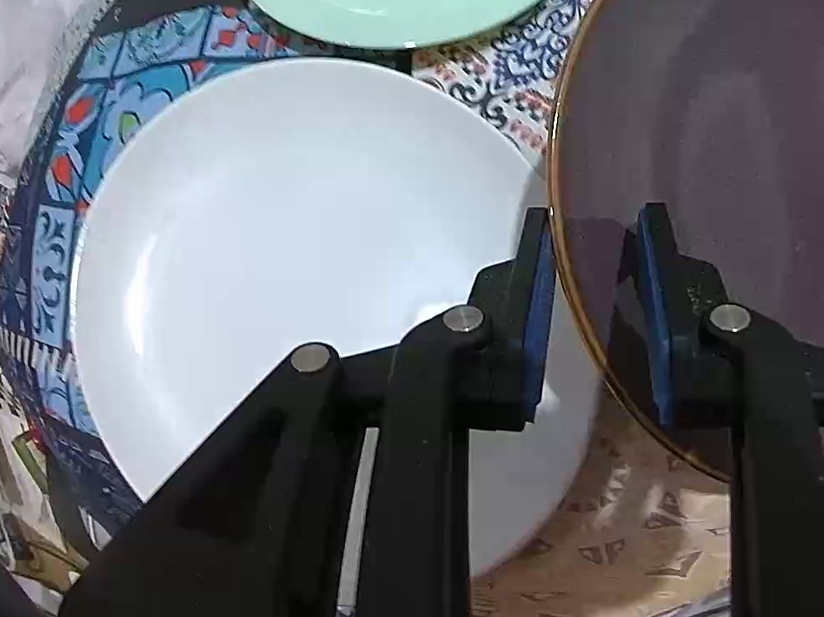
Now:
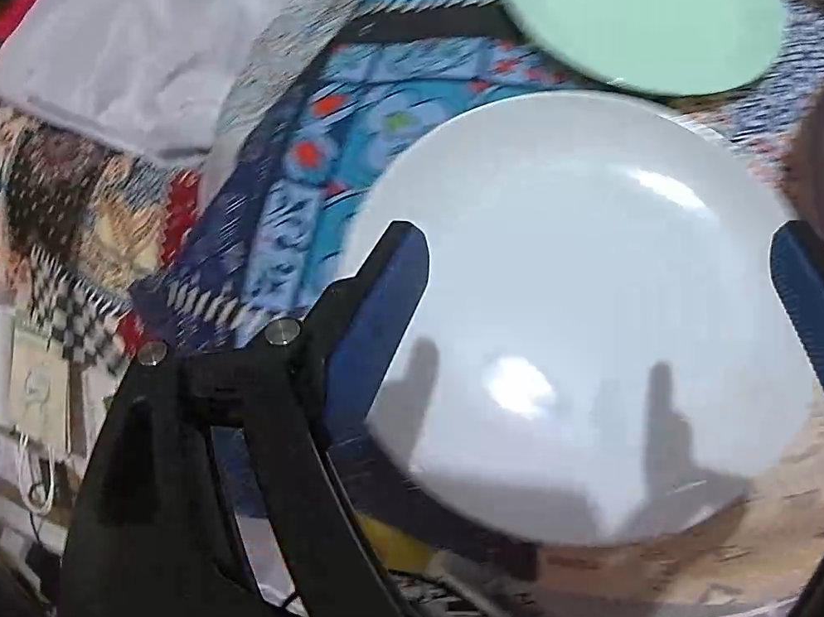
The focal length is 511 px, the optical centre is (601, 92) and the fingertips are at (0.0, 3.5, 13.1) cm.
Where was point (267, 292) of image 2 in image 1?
[45, 329]
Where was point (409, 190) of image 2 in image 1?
[117, 209]
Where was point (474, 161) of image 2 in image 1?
[176, 165]
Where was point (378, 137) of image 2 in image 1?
[112, 144]
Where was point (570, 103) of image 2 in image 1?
[275, 80]
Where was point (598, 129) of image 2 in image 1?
[309, 107]
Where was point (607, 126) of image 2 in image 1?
[319, 102]
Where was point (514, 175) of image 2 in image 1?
[217, 178]
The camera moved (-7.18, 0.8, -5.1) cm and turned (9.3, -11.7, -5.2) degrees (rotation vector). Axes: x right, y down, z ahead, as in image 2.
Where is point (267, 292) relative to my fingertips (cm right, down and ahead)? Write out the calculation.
Same point in image 1: (45, 329)
Lens distortion: too large to triangulate
Depth ≈ 17.0 cm
Right of the camera ≈ -14.2 cm
Down from the camera ≈ 8.5 cm
Offset = (right, down, depth) - fingertips = (-14.2, 8.5, 17.0) - (0.0, 3.5, 13.1) = (-14.2, 5.0, 3.9) cm
Is that point where the fingertips would close? no
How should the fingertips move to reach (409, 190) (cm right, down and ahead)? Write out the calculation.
Same point in image 1: (117, 209)
Lens distortion: too large to triangulate
Depth ≈ 19.3 cm
Right of the camera ≈ -7.8 cm
Down from the camera ≈ 3.9 cm
Offset = (right, down, depth) - fingertips = (-7.8, 3.9, 19.3) - (0.0, 3.5, 13.1) = (-7.8, 0.4, 6.2) cm
Is that point where the fingertips would close? no
